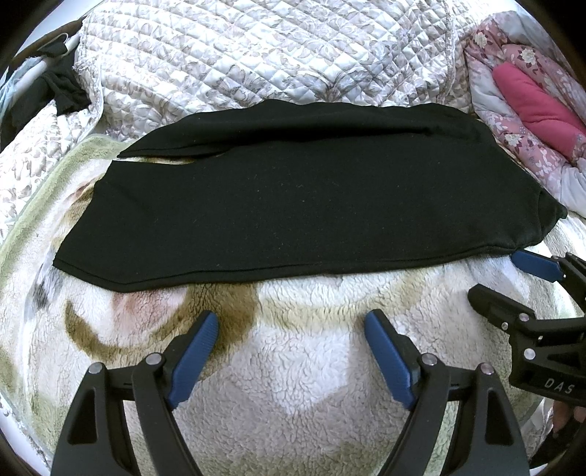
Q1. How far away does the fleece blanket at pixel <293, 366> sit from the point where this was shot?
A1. 9.8 centimeters

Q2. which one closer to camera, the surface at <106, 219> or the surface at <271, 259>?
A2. the surface at <271, 259>

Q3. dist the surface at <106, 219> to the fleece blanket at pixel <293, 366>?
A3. 20.9 centimeters

